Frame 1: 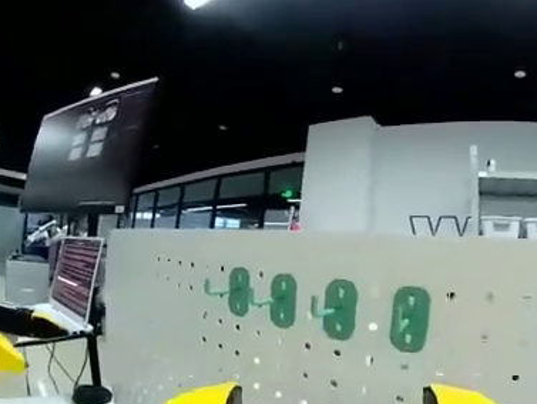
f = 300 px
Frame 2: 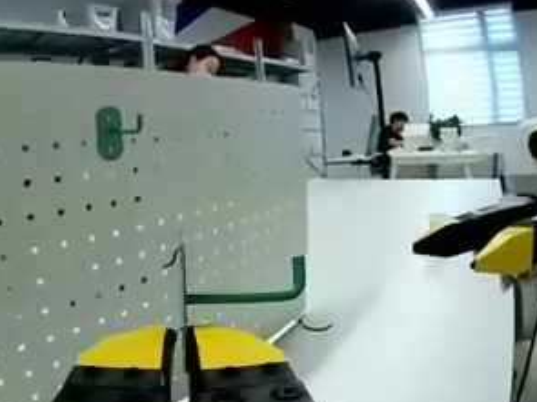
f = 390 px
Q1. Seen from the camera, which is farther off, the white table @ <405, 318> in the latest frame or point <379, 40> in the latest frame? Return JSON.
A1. {"answer": "point <379, 40> in the latest frame"}

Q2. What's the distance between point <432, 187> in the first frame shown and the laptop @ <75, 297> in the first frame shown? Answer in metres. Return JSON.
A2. {"answer_m": 2.69}

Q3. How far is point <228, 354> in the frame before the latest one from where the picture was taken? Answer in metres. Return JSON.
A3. {"answer_m": 0.26}

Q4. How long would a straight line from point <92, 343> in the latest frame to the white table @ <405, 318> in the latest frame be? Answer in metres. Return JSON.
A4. {"answer_m": 0.48}

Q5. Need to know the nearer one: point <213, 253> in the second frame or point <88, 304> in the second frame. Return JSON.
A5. {"answer": "point <88, 304> in the second frame"}

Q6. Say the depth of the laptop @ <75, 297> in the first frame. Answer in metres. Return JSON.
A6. {"answer_m": 0.72}

